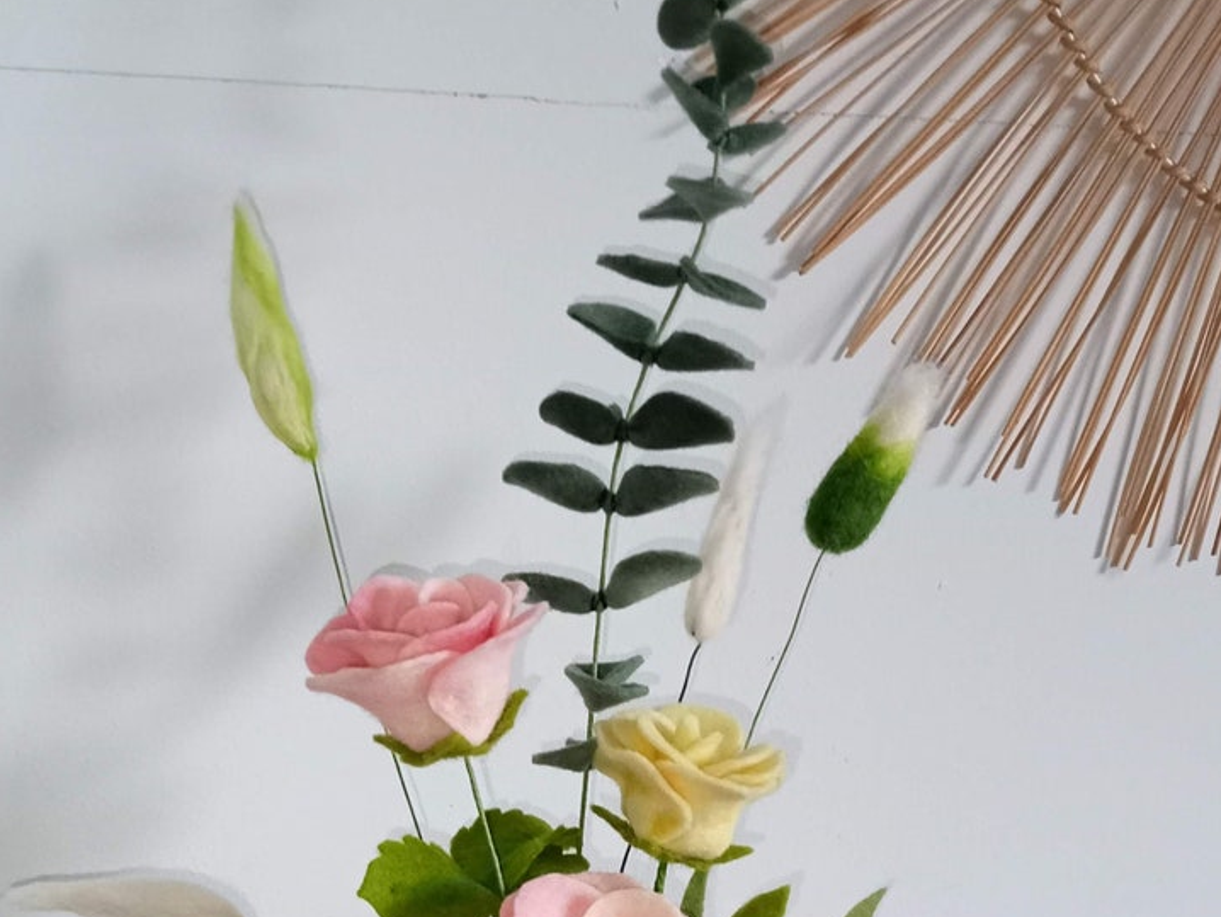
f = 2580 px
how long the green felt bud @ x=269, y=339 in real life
2.7 in
